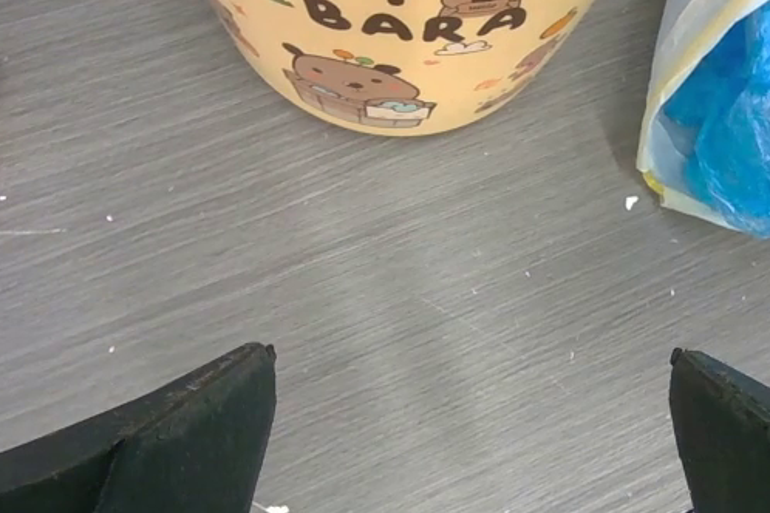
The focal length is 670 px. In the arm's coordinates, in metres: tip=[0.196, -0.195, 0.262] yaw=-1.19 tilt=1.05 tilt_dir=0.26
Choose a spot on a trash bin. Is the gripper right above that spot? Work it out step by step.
Trash bin: pixel (404, 2)
Spot straight below the gripper: (393, 382)
Gap right in the image ≈ -0.012 m
Gap up in the image ≈ 0.122 m
Image right, in the arm's axes = (cos(yaw), sin(yaw)) = (cos(-1.19), sin(-1.19)) = (0.372, -0.928)
Image up, in the arm's axes = (-sin(yaw), cos(yaw)) = (0.928, 0.372)
Move = gap right × image right + gap up × image up = -0.012 × (0.372, -0.928) + 0.122 × (0.928, 0.372) = (0.109, 0.057) m
Goal = tip + move = (0.196, -0.195) + (0.109, 0.057) = (0.305, -0.138) m
Distance to move = √(0.109² + 0.057²) = 0.123 m
Lined up (within 0.02 m)? 0.123 ≥ 0.02, so no
